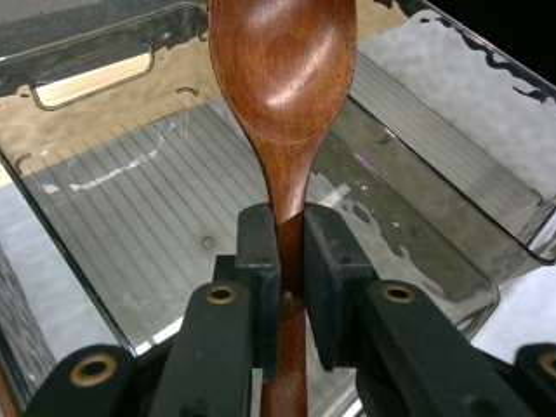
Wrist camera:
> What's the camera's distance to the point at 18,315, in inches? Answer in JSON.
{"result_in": 6.7}
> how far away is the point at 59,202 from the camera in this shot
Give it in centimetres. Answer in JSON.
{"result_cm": 23.8}
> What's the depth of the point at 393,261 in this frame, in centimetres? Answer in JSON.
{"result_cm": 27.3}
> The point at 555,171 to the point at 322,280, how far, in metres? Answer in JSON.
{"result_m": 0.328}
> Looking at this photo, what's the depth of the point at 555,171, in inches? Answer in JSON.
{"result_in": 12.6}
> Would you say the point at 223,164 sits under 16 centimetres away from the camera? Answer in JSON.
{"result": false}
